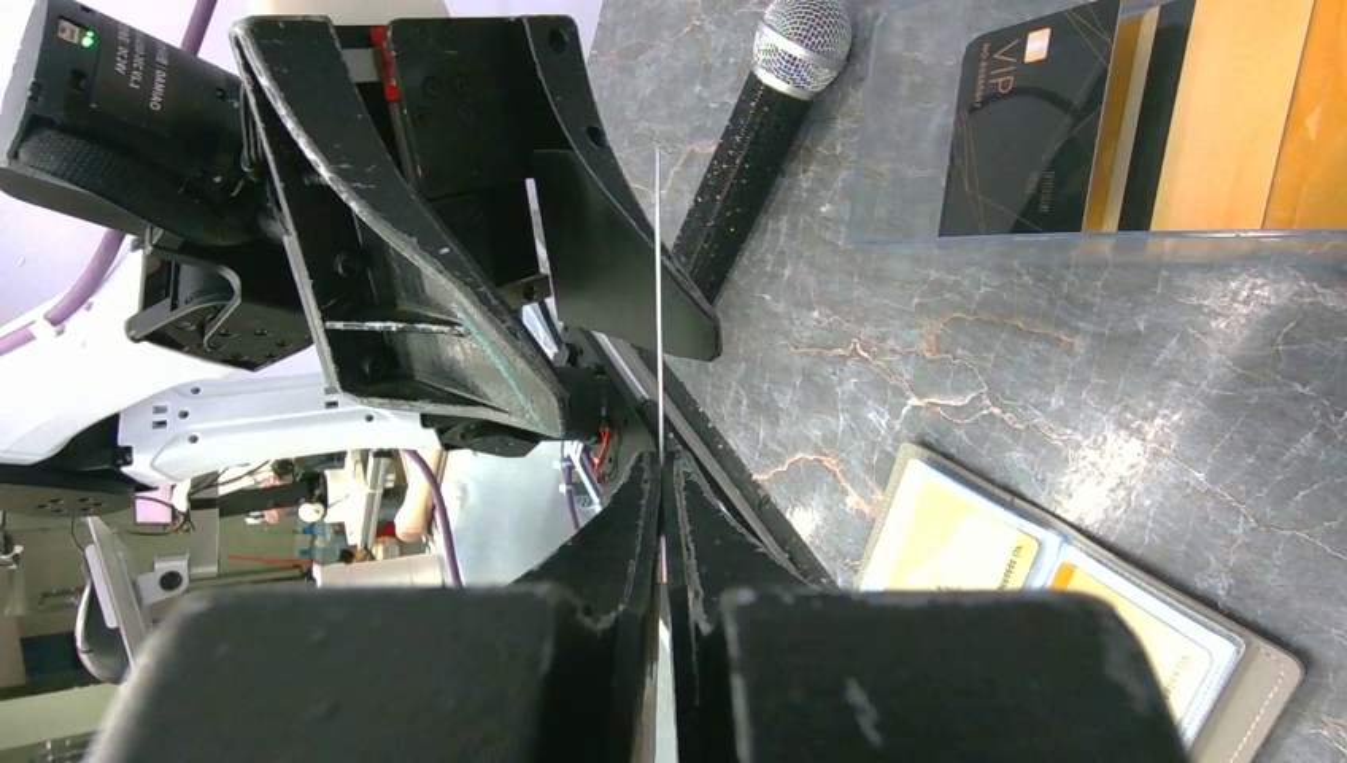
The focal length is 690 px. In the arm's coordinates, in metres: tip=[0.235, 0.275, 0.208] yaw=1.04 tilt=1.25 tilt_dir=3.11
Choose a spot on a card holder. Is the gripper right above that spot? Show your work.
Card holder: pixel (957, 523)
Spot straight below the gripper: (1101, 457)
Error right in the picture: about -0.054 m
Error up in the picture: about -0.028 m
Picture right, in the arm's axes = (cos(yaw), sin(yaw)) = (cos(1.04), sin(1.04)) = (0.506, 0.862)
Picture up, in the arm's axes = (-sin(yaw), cos(yaw)) = (-0.862, 0.506)
Move = error right * picture right + error up * picture up = -0.054 * (0.506, 0.862) + (-0.028) * (-0.862, 0.506) = (-0.003, -0.061) m
Target = tip + move = (0.235, 0.275) + (-0.003, -0.061) = (0.232, 0.214) m
Length of the move = sqrt((-0.003)^2 + (-0.061)^2) = 0.061 m
Lined up (within 0.02 m)? 0.061 >= 0.02, so no
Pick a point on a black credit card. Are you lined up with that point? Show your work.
Black credit card: pixel (1036, 64)
Spot straight below the gripper: (1101, 457)
Error right in the picture: about 0.003 m
Error up in the picture: about 0.145 m
Picture right, in the arm's axes = (cos(yaw), sin(yaw)) = (cos(1.04), sin(1.04)) = (0.506, 0.862)
Picture up, in the arm's axes = (-sin(yaw), cos(yaw)) = (-0.862, 0.506)
Move = error right * picture right + error up * picture up = 0.003 * (0.506, 0.862) + 0.145 * (-0.862, 0.506) = (-0.123, 0.076) m
Target = tip + move = (0.235, 0.275) + (-0.123, 0.076) = (0.112, 0.351) m
Length of the move = sqrt((-0.123)^2 + 0.076^2) = 0.145 m
Lined up (within 0.02 m)? 0.145 >= 0.02, so no
